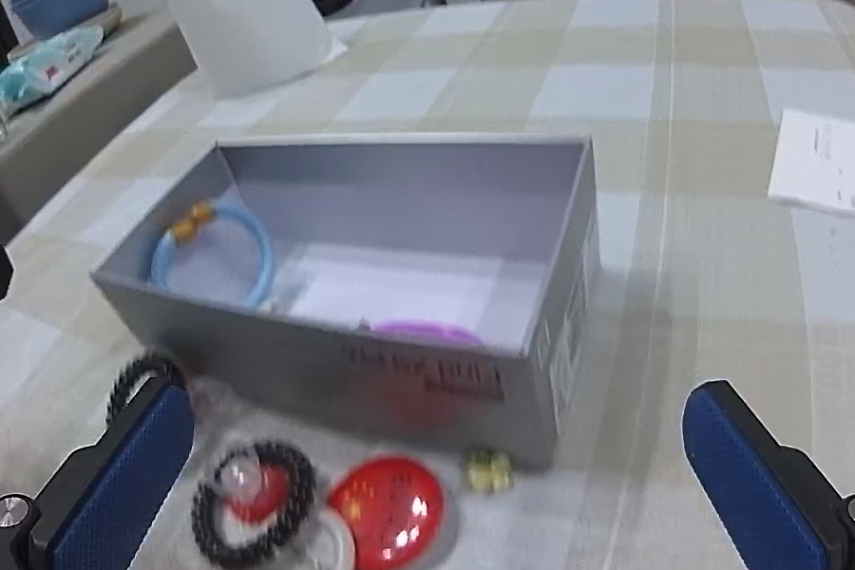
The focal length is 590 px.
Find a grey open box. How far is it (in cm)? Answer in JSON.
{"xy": [331, 345], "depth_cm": 16.5}
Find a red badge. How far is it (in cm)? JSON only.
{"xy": [392, 511], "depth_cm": 16.5}
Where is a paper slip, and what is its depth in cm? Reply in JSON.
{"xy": [820, 160], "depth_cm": 25.9}
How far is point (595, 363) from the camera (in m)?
0.20
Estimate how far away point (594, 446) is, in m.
0.18
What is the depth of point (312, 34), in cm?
50.0
